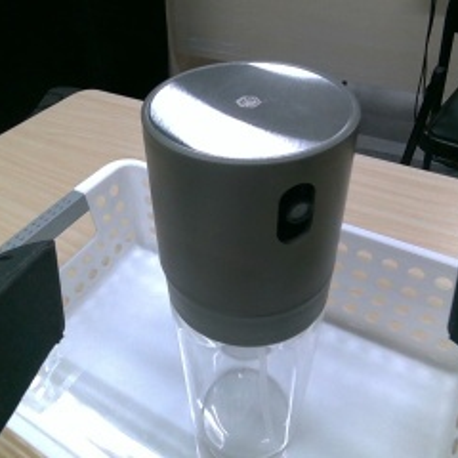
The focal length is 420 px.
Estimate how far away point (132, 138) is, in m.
0.471
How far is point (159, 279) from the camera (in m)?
0.310
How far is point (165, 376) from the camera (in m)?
0.252
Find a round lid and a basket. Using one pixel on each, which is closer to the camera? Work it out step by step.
Round lid: at (239, 109), depth ≈ 10.4 cm
Basket: at (397, 388), depth ≈ 23.9 cm
Comparison: 10.4 < 23.9
Closer: round lid
